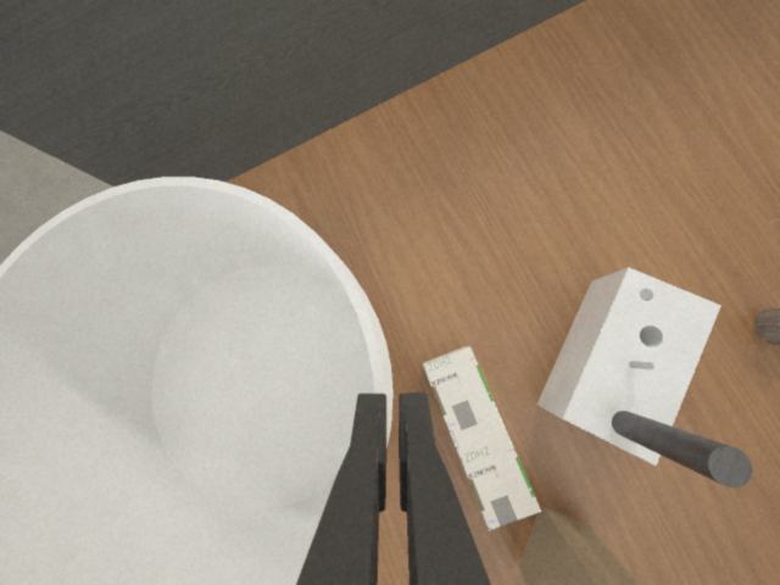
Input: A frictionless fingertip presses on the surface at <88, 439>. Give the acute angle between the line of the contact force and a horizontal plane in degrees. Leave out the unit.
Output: 10
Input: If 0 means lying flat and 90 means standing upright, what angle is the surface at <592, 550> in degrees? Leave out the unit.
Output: 90
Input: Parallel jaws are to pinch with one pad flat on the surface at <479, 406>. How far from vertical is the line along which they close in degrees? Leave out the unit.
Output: 0
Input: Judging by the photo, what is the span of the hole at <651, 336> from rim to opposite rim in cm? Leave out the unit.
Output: 1.3
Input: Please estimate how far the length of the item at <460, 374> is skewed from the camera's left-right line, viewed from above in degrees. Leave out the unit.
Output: 69
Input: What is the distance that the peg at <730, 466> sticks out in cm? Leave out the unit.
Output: 6.8
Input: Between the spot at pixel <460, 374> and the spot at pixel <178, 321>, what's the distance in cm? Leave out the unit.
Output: 22.5
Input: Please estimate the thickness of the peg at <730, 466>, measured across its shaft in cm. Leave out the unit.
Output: 1.5
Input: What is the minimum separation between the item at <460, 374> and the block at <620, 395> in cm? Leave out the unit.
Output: 3.1
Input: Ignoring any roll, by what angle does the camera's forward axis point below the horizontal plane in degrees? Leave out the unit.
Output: 79
